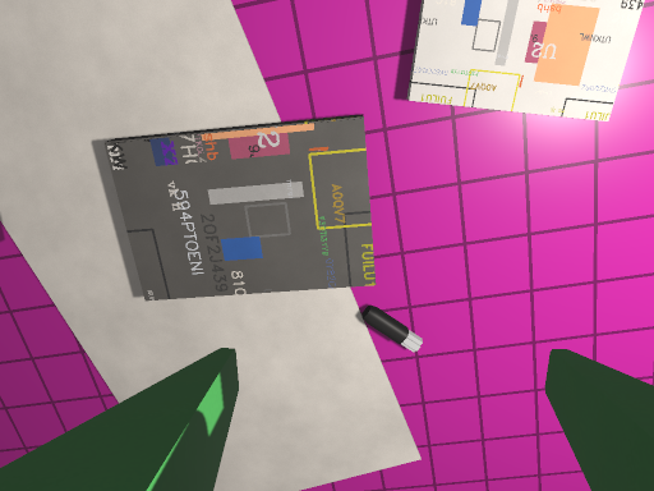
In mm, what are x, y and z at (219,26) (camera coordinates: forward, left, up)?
(327, 72, 146)

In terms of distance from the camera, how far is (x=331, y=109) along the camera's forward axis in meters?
0.345

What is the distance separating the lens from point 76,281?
15.88 inches

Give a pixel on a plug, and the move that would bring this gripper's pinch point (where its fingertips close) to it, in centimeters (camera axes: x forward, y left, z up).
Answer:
(391, 327), offset (27.4, -3.6, -3.6)

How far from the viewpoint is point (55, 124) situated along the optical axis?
0.357 metres

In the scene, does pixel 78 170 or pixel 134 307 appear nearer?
pixel 78 170

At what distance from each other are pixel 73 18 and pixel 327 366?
320 mm

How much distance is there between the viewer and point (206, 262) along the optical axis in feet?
1.221

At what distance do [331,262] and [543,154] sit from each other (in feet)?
0.557

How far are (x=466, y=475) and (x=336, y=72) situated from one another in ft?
1.228

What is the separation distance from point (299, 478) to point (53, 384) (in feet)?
0.797

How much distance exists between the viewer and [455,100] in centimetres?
32.4

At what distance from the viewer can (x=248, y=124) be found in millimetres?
350

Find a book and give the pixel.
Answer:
(247, 207)

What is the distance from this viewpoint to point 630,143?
13.49 inches

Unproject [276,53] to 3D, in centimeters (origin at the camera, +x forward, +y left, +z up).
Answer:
(33.4, 3.4, 13.0)

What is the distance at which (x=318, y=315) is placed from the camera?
1.320ft
